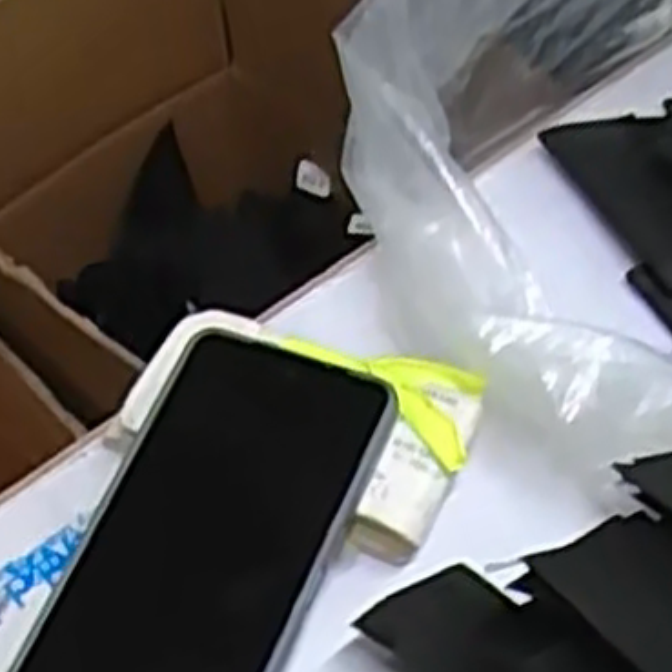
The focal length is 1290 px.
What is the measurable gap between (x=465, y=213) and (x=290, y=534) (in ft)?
0.486

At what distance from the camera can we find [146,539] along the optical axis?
1.390 ft

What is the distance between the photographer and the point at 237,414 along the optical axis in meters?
0.440

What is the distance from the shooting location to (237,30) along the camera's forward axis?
4.042ft

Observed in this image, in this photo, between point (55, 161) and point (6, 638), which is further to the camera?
point (55, 161)

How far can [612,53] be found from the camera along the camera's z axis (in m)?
0.601

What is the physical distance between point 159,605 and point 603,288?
0.216 m

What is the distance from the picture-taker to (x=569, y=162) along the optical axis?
55.7cm

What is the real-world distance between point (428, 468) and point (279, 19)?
34.48 inches

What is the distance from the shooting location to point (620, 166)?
552mm

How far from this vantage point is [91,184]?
4.000ft

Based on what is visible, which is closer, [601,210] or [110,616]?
[110,616]

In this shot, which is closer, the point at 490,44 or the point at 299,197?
the point at 490,44

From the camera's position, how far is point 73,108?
115.8cm

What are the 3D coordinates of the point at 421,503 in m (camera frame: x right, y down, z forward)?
(0.029, 0.057, 0.432)

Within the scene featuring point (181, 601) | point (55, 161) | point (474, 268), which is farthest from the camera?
point (55, 161)

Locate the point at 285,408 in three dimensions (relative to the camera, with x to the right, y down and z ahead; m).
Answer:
(-0.017, 0.025, 0.436)

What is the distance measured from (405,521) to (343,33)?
0.633ft

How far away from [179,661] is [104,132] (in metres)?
0.863

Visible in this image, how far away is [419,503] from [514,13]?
22.4 cm

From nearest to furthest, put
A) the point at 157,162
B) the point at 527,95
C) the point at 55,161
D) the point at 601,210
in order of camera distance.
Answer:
the point at 601,210
the point at 527,95
the point at 55,161
the point at 157,162

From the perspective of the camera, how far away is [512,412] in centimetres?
44.3

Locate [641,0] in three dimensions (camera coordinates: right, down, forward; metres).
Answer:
(0.137, -0.149, 0.583)
